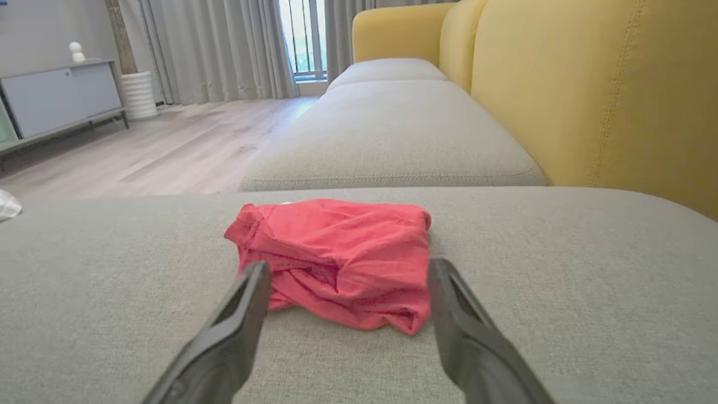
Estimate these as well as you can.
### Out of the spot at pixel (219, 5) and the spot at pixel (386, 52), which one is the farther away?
The spot at pixel (219, 5)

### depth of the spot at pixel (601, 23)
573mm

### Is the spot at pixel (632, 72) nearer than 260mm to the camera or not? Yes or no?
No

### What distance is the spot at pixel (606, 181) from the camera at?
599mm

